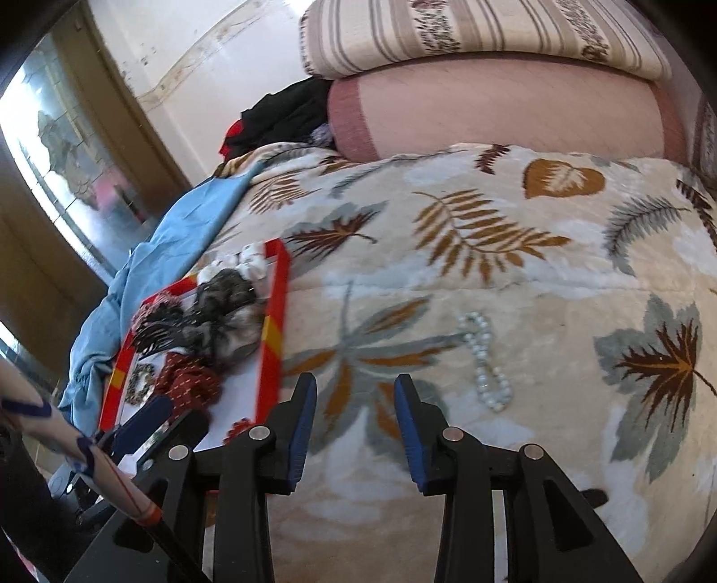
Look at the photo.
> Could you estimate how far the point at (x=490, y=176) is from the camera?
Around 300 mm.
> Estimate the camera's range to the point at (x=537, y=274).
Roughly 188 mm.
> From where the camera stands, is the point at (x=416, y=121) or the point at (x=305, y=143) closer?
The point at (x=416, y=121), I think.
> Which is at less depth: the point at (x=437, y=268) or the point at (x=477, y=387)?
The point at (x=477, y=387) is the nearer one.
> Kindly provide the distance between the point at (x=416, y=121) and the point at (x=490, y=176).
About 211 mm.
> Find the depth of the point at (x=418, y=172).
The depth is 363 mm.
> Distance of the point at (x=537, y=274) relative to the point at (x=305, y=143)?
About 565 mm, straight-line.
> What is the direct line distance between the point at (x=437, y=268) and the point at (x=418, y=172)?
Around 212 mm.
